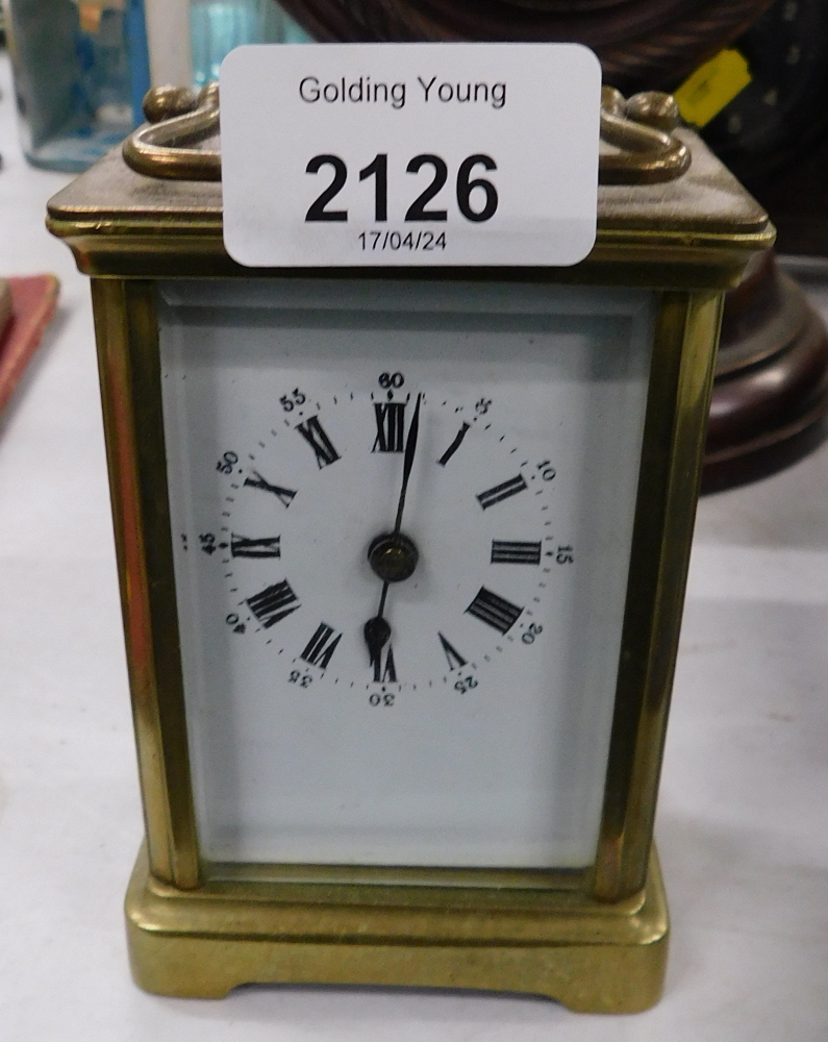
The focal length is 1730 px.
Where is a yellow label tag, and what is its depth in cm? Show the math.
Location: (712, 88)
Edge pixels: (681, 117), (743, 57)
Apparent size = sqrt((743 - 681)**2 + (117 - 57)**2) = 86 px
Physical size ~ 1.7 cm
Distance = focal length * physical size / apparent size = 1730 * 1.7 / 86 = 34.2 cm
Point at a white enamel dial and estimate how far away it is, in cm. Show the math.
Location: (469, 543)
Edge pixels: (398, 860), (402, 284)
Apparent size = sqrt((402 - 398)**2 + (860 - 284)**2) = 576 px
Physical size ~ 7.6 cm
Distance = focal length * physical size / apparent size = 1730 * 7.6 / 576 = 22.8 cm
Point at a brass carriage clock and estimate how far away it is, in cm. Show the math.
Location: (405, 578)
Edge pixels: (393, 978), (411, 272)
Apparent size = sqrt((411 - 393)**2 + (978 - 272)**2) = 706 px
Physical size ~ 9.4 cm
Distance = focal length * physical size / apparent size = 1730 * 9.4 / 706 = 23.0 cm
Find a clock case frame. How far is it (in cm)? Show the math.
Location: (410, 907)
Edge pixels: (392, 982), (423, 269)
Apparent size = sqrt((423 - 392)**2 + (982 - 269)**2) = 714 px
Physical size ~ 9.7 cm
Distance = focal length * physical size / apparent size = 1730 * 9.7 / 714 = 23.5 cm
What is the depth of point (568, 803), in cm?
24.8
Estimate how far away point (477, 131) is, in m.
0.200
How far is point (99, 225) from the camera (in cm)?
20.3
